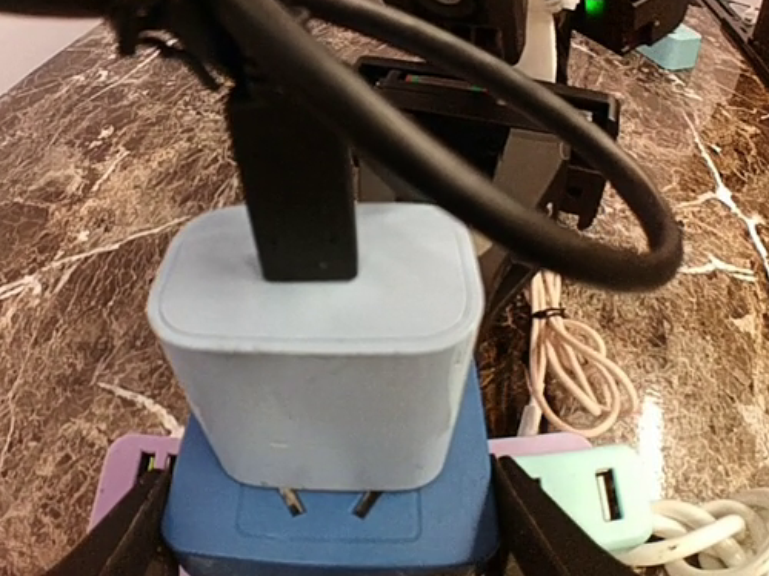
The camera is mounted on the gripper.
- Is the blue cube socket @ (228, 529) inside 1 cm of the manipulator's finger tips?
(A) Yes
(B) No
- B
